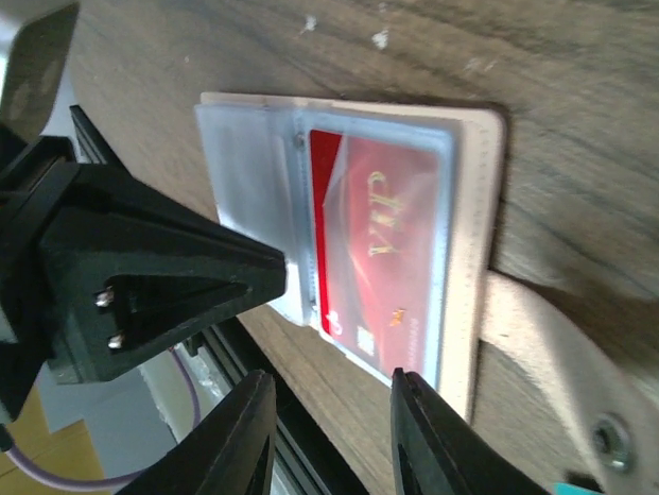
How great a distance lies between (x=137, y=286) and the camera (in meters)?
0.163

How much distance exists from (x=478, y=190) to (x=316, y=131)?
0.202ft

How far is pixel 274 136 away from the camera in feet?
0.503

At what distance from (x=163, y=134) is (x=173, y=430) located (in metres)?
0.638

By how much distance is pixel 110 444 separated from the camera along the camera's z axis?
10.597 ft

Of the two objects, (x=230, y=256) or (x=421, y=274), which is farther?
(x=230, y=256)

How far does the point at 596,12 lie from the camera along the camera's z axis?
0.076m

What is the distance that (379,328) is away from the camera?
0.149 metres

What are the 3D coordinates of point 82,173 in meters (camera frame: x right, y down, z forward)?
(-0.085, -0.025, 0.140)

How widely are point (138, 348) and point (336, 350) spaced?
0.085 m

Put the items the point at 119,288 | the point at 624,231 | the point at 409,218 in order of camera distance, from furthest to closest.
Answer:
the point at 119,288
the point at 409,218
the point at 624,231

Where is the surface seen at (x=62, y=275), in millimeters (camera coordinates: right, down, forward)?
(-78, 8, 120)

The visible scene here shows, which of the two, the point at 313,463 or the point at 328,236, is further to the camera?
the point at 313,463

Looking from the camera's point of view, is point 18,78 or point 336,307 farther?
point 336,307

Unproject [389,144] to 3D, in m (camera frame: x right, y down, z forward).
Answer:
(0.017, -0.029, 0.118)

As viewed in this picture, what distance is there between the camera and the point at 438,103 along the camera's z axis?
0.355ft

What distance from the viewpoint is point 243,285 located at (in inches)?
6.22

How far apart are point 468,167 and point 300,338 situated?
14.2 centimetres

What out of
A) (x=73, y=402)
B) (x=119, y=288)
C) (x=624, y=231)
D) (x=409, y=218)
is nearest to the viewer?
(x=624, y=231)

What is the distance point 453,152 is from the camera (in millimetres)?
105

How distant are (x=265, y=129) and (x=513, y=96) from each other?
0.299ft

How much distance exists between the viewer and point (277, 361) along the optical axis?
0.255 m
